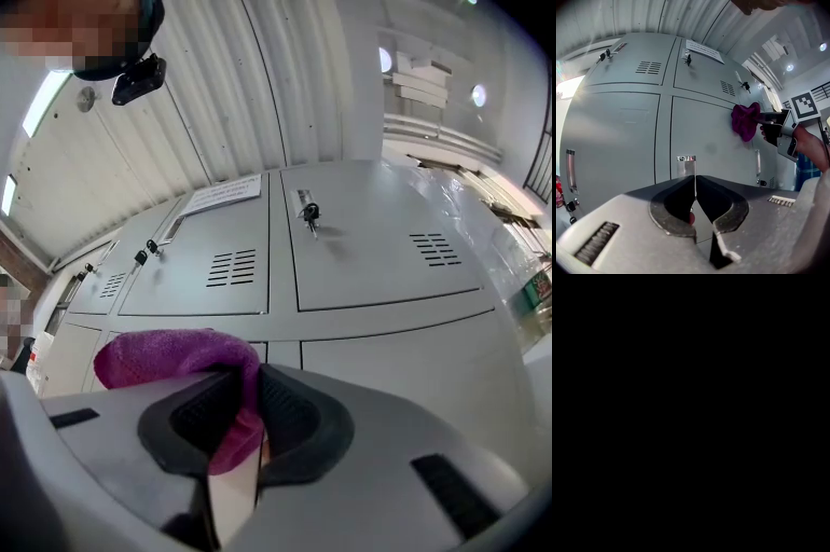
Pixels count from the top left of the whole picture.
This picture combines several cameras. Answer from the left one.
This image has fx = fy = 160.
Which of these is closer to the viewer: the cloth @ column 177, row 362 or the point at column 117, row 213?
the cloth @ column 177, row 362
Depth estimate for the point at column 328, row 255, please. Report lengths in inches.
8.0 in
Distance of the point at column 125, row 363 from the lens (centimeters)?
6.6 cm
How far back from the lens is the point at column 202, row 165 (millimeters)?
1200 mm
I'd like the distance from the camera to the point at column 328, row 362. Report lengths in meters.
0.128 m
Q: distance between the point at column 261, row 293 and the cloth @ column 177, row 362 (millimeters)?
114 mm
